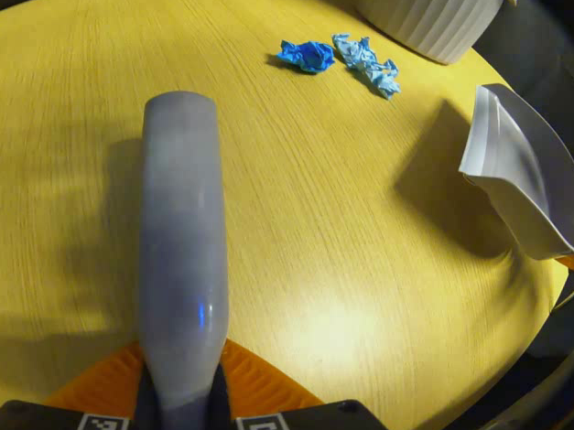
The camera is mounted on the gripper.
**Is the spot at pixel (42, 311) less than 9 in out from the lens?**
Yep

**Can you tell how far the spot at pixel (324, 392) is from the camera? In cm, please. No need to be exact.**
14 cm

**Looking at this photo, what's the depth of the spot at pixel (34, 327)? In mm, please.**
99 mm

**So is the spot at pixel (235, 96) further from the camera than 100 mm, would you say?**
Yep

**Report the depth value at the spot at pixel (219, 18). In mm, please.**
232 mm

